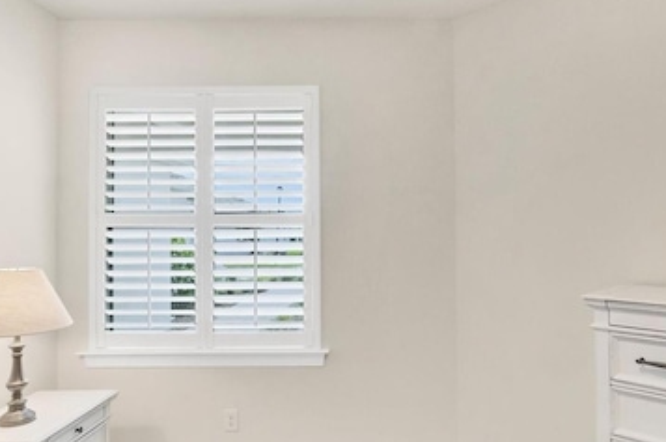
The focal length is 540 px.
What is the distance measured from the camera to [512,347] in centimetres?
262

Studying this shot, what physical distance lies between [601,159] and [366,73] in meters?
1.28

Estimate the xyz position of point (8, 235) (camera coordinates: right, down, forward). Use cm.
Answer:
(-154, 7, 266)

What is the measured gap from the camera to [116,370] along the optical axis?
116 inches

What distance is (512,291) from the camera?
8.61 ft

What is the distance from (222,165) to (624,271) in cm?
206

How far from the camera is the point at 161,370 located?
294cm

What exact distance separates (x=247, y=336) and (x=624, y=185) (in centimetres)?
201

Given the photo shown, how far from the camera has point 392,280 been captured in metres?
2.89

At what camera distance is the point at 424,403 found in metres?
2.86

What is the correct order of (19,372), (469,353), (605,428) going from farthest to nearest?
(469,353)
(19,372)
(605,428)

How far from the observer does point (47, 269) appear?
2932mm

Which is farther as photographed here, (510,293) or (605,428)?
(510,293)

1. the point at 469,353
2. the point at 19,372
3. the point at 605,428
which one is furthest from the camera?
the point at 469,353

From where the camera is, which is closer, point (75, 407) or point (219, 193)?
point (75, 407)

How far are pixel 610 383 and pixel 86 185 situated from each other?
107 inches

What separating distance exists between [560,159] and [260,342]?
5.91ft

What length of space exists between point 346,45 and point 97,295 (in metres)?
1.91

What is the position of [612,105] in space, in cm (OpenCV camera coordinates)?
(124, -51, 230)

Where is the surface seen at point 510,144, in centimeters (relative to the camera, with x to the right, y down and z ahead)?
(90, -38, 265)

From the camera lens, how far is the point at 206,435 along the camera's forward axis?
292 centimetres

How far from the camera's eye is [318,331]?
289cm

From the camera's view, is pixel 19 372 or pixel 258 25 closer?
pixel 19 372
